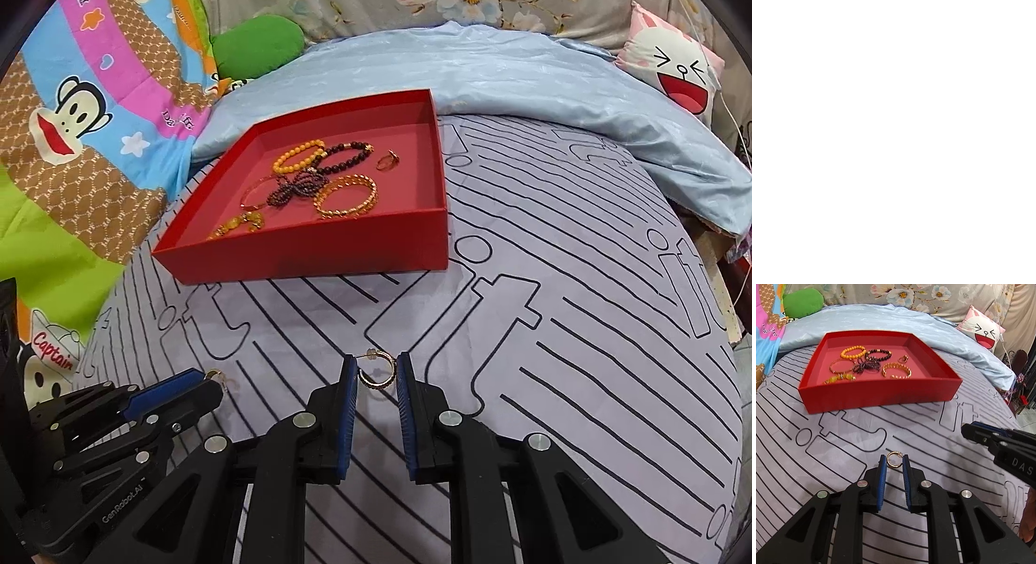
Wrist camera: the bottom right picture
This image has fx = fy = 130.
Which one is farther, camera-wise: the pale blue quilt located at <872, 320> or the pink pillow located at <982, 330>? Answer: The pink pillow.
Looking at this photo, what's the depth of the striped lilac sheet located at <829, 456>, in cm? Answer: 13.6 cm.
What is the distance between the camera and the red tray located at <872, 394>, in cm? Answer: 16.6 cm.
